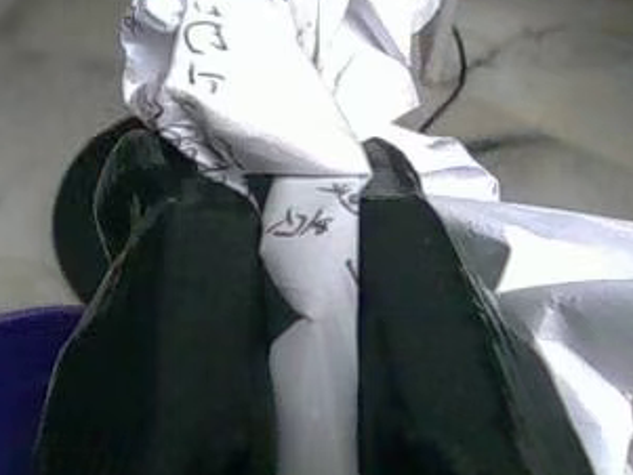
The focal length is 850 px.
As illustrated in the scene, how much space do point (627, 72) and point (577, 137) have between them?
122 millimetres

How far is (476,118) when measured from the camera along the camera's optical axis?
3.276ft

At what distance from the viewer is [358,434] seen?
6.9 centimetres

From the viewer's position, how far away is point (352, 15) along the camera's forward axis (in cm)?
10.6

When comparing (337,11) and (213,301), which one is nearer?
(213,301)

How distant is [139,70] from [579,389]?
0.056 metres

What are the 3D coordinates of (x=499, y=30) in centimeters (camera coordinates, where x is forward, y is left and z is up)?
(107.1, -22.2, 25.5)

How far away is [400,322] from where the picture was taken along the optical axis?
0.068 meters

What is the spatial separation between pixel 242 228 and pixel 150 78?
0.087 feet

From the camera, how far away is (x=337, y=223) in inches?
3.03

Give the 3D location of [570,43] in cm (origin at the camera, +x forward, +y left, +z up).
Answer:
(106.3, -30.3, 23.6)

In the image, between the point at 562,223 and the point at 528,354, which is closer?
the point at 528,354

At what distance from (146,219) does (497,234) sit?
0.135 ft

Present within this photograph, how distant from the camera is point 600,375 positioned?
0.093 meters

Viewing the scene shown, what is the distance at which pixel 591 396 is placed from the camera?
91 millimetres

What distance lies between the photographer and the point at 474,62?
1.041m

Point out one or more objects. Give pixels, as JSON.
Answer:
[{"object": "crumpled paper wad", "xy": [291, 53]}]
